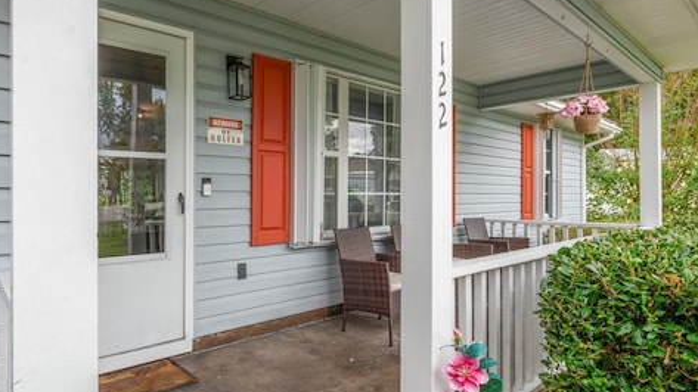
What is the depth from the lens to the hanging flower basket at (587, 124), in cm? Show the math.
Edge pixels: (572, 120), (601, 120)
True span across the view ≈ 23.7 cm
Span in pixels = 601 − 572 = 29 px
Focal length ≈ 420 px
Depth = focal length × true span / span in pixels = 420 × 23.7 / 29 = 343.2 cm
